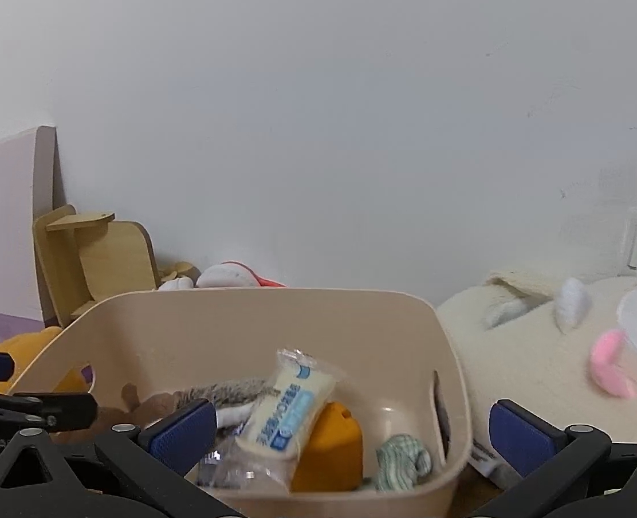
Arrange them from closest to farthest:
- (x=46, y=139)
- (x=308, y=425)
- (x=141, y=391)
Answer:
(x=308, y=425) < (x=141, y=391) < (x=46, y=139)

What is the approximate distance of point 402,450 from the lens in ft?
0.847

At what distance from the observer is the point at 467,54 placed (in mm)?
392

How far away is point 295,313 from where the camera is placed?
0.357 metres

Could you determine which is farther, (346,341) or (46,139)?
(46,139)

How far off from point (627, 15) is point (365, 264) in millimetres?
433

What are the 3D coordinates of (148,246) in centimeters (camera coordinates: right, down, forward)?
(-20.7, -1.8, 49.4)

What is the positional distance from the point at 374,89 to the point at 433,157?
98mm

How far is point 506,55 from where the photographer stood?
38.1cm

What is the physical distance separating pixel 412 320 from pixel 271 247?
9.91 inches

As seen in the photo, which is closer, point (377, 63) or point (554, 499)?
point (554, 499)

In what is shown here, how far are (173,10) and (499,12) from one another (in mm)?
379

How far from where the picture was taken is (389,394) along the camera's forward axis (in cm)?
35.7

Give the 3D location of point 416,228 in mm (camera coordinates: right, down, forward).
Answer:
(110, -35, 475)

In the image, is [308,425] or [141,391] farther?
[141,391]

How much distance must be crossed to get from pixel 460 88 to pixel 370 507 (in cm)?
39.9

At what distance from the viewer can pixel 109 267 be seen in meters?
0.552

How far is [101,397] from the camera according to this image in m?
0.331

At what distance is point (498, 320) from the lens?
36.9 centimetres

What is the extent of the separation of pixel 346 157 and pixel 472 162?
0.137 meters

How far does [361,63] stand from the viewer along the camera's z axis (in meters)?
0.427

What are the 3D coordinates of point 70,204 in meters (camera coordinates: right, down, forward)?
(-0.385, -0.092, 0.583)

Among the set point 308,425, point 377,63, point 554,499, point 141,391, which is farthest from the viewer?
point 377,63
